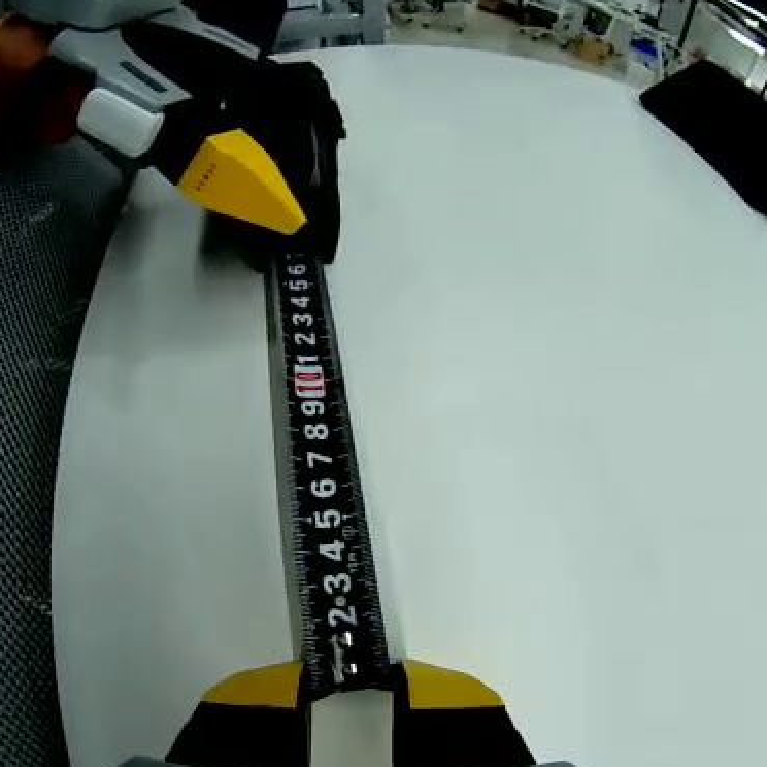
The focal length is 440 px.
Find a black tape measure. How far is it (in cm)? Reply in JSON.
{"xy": [332, 570], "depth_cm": 11.6}
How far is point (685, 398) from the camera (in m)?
0.159
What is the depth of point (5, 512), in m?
0.138
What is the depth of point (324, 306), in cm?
16.2
